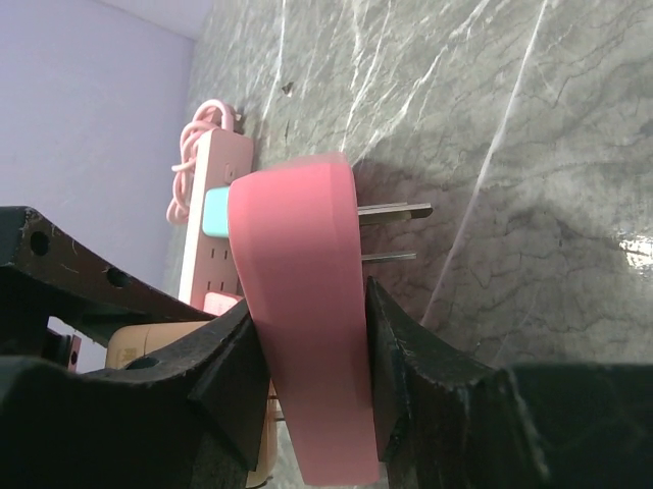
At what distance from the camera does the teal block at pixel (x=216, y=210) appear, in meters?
Looks like 0.322 meters.
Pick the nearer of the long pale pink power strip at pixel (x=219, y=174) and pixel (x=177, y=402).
Pixel (x=177, y=402), by the look of it.
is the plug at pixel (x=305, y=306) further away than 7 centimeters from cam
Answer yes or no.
yes
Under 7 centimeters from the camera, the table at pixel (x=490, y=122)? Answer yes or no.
no
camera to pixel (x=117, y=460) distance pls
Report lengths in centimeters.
4.9 centimeters from the camera.
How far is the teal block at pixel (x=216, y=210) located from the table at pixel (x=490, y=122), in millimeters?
Best guess: 233 millimeters.
